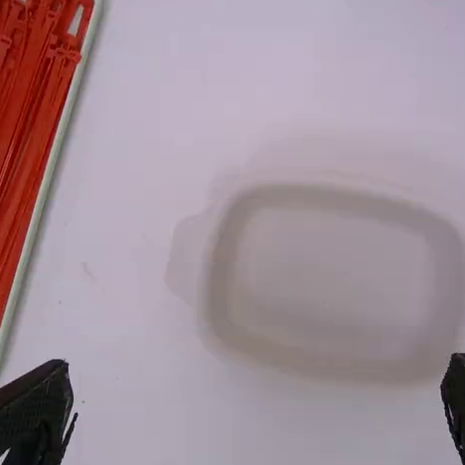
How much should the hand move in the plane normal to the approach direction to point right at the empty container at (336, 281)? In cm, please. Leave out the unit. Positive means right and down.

+6.1, +9.5

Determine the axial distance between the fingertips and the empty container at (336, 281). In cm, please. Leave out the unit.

19.3

